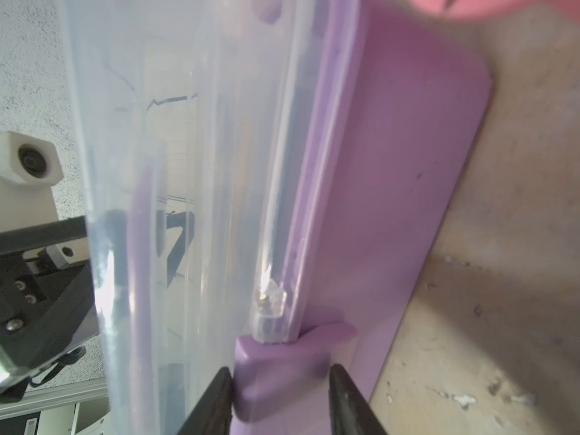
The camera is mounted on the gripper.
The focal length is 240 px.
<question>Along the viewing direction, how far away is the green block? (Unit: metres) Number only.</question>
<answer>Green block not visible</answer>
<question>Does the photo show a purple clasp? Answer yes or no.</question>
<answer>Yes</answer>
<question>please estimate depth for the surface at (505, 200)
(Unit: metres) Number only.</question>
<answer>0.085</answer>
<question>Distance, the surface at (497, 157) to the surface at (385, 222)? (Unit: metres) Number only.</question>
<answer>0.042</answer>
